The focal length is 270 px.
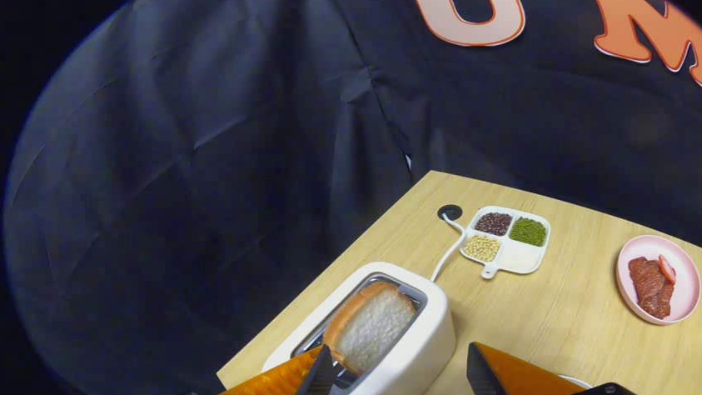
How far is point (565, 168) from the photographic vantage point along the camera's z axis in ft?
1.757

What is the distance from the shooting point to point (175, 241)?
0.630 m

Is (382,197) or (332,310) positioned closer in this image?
(332,310)

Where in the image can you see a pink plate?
[659, 277]

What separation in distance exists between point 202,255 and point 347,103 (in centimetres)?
70.5

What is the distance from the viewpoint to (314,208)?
93.2 cm

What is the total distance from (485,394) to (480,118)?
2.576 ft

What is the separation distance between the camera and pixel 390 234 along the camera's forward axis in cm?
58.4

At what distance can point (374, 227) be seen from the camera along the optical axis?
0.629 meters

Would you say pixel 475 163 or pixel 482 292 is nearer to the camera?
pixel 482 292

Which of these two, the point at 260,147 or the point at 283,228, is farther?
the point at 283,228

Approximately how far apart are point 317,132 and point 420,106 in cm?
36.0

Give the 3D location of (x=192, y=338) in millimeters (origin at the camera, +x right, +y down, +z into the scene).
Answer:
(-533, 468, 650)

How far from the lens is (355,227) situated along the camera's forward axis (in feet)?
3.385

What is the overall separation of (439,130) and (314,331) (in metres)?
0.832

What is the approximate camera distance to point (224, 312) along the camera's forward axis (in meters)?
0.731

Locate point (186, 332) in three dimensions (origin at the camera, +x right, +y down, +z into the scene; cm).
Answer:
(-54.3, 43.8, 63.8)

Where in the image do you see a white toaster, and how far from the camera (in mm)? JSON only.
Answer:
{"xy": [391, 352], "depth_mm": 196}

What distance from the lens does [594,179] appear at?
470 millimetres
